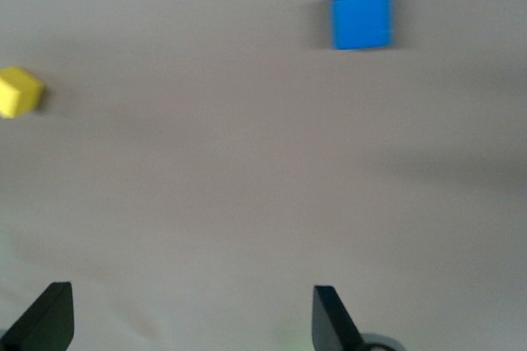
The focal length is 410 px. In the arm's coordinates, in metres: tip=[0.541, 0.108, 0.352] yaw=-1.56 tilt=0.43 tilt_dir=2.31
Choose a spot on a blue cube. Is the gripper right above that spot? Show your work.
Blue cube: pixel (360, 21)
Spot straight below the gripper: (311, 83)
Error right in the picture ≈ 0.047 m
Error up in the picture ≈ 0.075 m
Picture right, in the arm's axes = (cos(yaw), sin(yaw)) = (cos(-1.56), sin(-1.56)) = (0.011, -1.000)
Picture up, in the arm's axes = (-sin(yaw), cos(yaw)) = (1.000, 0.011)
Move = error right * picture right + error up * picture up = 0.047 * (0.011, -1.000) + 0.075 * (1.000, 0.011) = (0.076, -0.046) m
Target = tip + move = (0.541, 0.108) + (0.076, -0.046) = (0.617, 0.062) m
Distance to move = sqrt(0.076^2 + (-0.046)^2) = 0.089 m
Lined up (within 0.02 m)? 0.089 >= 0.02, so no
